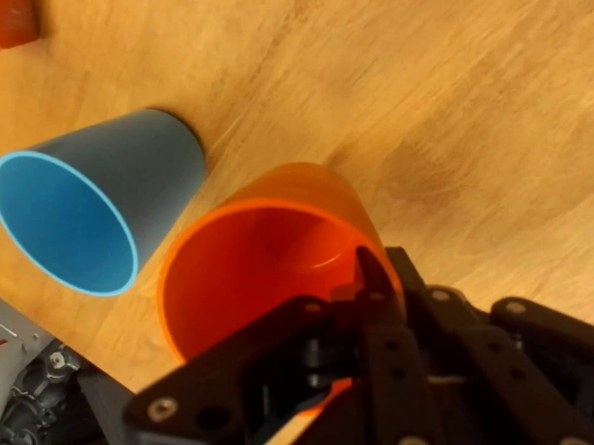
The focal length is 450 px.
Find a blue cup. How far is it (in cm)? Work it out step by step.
Pixel: (146, 167)
Endpoints: (81, 129), (132, 284)
Apparent size = √((132 − 81)² + (284 − 129)²) = 163 px
Real size ≈ 7.4 cm
Distance = focal length × real size / apparent size = 450 × 7.4 / 163 = 20.4 cm
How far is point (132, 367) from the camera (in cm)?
42.3
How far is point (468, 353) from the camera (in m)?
0.096
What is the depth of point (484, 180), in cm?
21.1
